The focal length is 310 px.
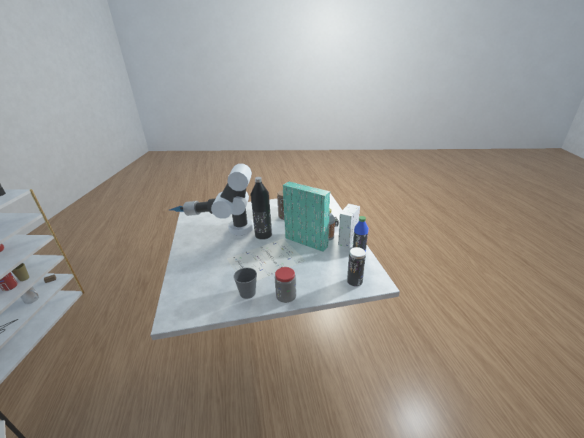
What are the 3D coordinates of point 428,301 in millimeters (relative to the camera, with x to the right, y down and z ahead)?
(886, 539, 2002)

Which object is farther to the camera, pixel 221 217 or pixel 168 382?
pixel 168 382

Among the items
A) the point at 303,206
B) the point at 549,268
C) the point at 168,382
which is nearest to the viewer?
the point at 303,206

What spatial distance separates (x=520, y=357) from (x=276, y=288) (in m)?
1.45

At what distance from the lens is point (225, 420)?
141.9 cm

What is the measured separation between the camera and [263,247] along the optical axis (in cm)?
147.5

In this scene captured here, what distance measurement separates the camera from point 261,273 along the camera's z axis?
131.2cm

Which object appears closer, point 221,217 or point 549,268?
point 221,217

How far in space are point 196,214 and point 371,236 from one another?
5.363ft

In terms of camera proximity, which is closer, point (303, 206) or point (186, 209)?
point (303, 206)

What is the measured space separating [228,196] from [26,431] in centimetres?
140.9

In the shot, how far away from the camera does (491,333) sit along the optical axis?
5.827 feet

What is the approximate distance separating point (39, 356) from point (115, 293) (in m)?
0.53

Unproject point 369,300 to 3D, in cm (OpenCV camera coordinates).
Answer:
(30.0, 31.4, 118.7)

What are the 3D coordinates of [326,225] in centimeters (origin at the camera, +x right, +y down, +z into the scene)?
(15.5, 2.8, 137.7)

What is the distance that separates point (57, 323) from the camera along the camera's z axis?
1.95 metres

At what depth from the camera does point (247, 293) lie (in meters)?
1.17

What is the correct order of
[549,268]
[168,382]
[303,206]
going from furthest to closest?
[549,268] → [168,382] → [303,206]

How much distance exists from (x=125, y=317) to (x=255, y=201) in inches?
49.77

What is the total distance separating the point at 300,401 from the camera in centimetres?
148.0

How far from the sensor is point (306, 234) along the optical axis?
143.7cm

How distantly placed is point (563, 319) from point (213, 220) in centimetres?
216.0

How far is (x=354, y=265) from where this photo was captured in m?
1.17
